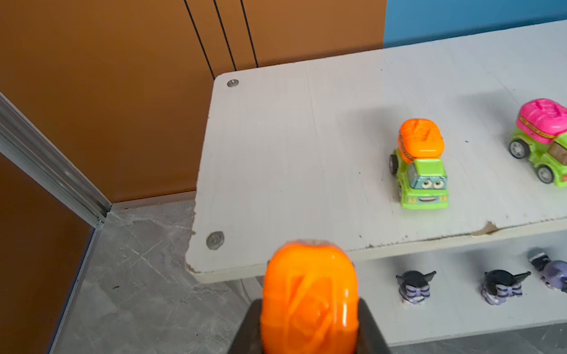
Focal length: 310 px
Q: Say the depth of the spot at pixel (5, 88). A rough figure will do. Tell me briefly.
A: Around 50 centimetres.
Q: How far into the scene is the spot at pixel (386, 9), counting from the camera? A rough figure will do. Tell me briefly.
A: Depth: 41 centimetres.
Q: Guess how far the spot at pixel (502, 275) is from the lens. A rough figure will do. Tell me briefly.
A: 38 centimetres or so.
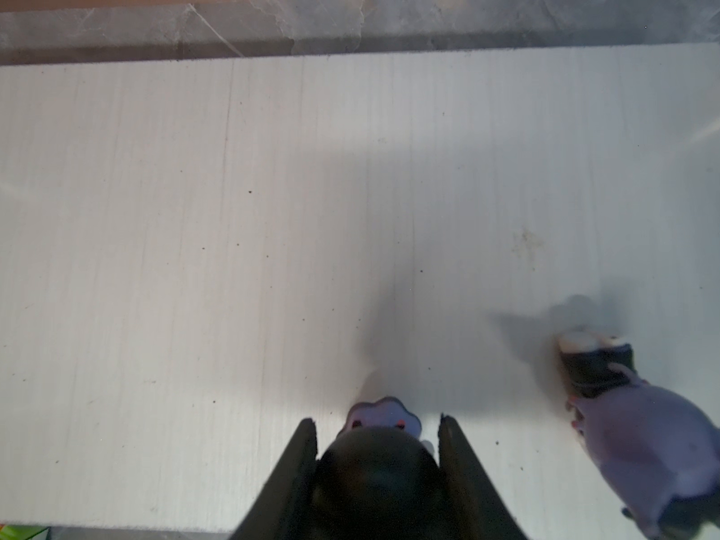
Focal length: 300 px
Q: Say the depth of the spot at pixel (155, 47). A rough figure will do. Tell me briefly.
A: Around 24 centimetres.
Q: How far into the scene is the spot at pixel (204, 198), counting from the camera? A rough figure will do. Tell me briefly.
A: Depth: 14 centimetres.
Q: Guess how far the spot at pixel (26, 129) is from the lens. A rough figure will do. Tell me briefly.
A: 16 centimetres or so.
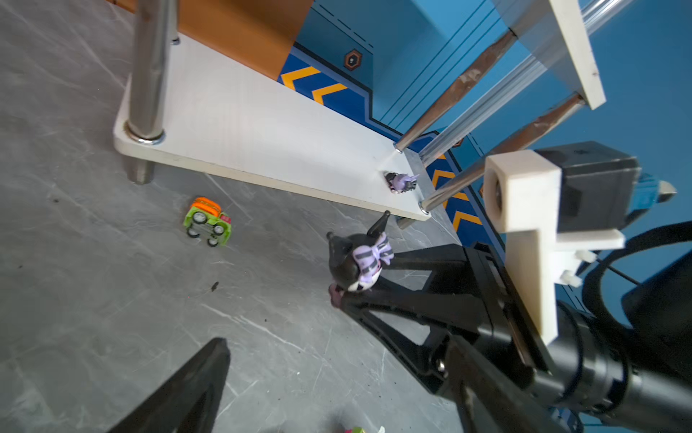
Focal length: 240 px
Q: Say the depth of the spot at pixel (522, 387). A rough figure will do. Tell me briefly.
A: Around 11 centimetres.
Q: How far into the scene is the spot at pixel (129, 257), counting from the camera? A rough figure will do. Tell me briefly.
A: Depth: 23 centimetres.
Q: Guess how far the spot at pixel (288, 188) is from the lens. A rough figure will do. Tell me briefly.
A: 31 centimetres or so.
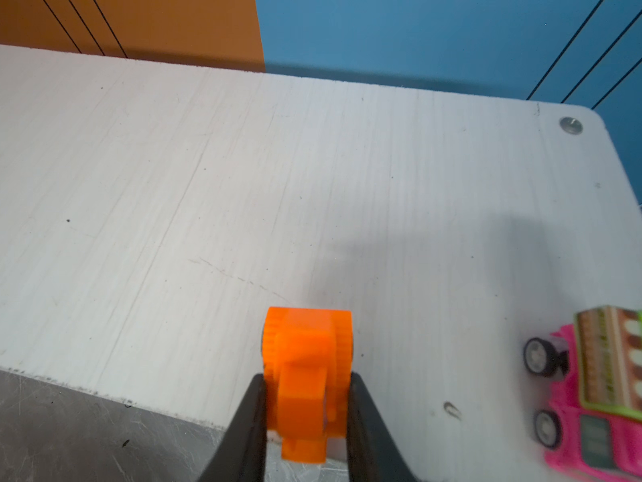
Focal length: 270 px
Q: Say the depth of the spot at pixel (282, 173). A rough figure will do. Tell me briefly.
A: Around 15 centimetres.
Q: How far into the scene is the spot at pixel (257, 123), counting from the camera? A rough figure will do. Tell me briefly.
A: Depth: 17 centimetres.
Q: Guess how far the spot at pixel (386, 56) is from the lens. A rough figure will do. Tell me briefly.
A: 31 centimetres or so.
